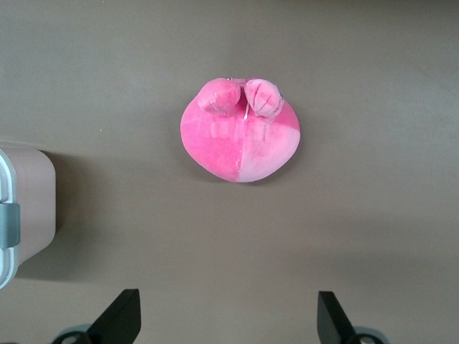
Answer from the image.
how far is the pink plush toy in front of gripper along the direction its pointing
(Unit: cm) Don't use digits.
Answer:
Twenty-seven centimetres
